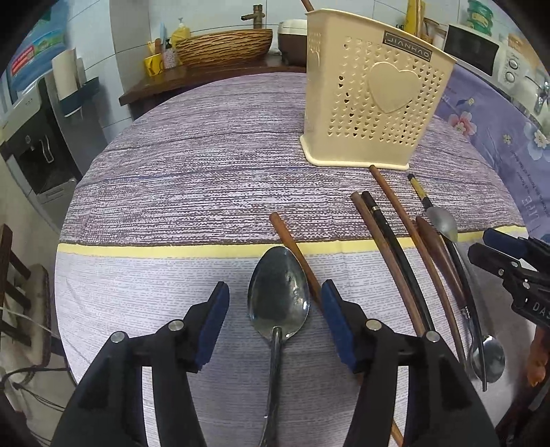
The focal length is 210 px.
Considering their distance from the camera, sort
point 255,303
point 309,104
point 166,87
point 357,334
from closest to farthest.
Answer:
point 357,334 < point 255,303 < point 309,104 < point 166,87

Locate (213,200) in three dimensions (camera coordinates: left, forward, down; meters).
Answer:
(0.054, 0.177, -0.026)

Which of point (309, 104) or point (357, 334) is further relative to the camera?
point (309, 104)

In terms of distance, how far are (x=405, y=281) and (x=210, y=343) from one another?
13.7 cm

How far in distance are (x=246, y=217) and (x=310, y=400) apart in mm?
139

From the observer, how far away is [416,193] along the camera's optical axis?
193 mm

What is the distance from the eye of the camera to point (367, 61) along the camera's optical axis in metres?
0.113

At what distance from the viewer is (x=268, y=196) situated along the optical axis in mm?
180

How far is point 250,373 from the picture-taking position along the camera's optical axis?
102mm

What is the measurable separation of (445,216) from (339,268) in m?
0.128

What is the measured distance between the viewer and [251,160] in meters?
0.209

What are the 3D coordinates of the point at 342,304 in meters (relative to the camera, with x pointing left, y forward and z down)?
(-0.031, 0.089, 0.034)

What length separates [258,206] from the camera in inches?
6.84

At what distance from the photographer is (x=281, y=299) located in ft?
0.361

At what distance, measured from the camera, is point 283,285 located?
0.368ft

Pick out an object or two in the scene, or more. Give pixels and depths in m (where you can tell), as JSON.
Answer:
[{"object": "water dispenser", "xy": [38, 144]}, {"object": "purple striped cloth", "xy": [206, 172], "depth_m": 0.199}, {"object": "large steel spoon", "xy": [280, 292], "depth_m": 0.111}, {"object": "wooden chair", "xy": [14, 275]}, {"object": "cream perforated utensil holder", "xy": [371, 103], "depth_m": 0.148}, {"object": "wicker basket", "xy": [223, 45]}]

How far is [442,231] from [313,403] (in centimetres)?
17.6

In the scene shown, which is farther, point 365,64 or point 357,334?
point 365,64
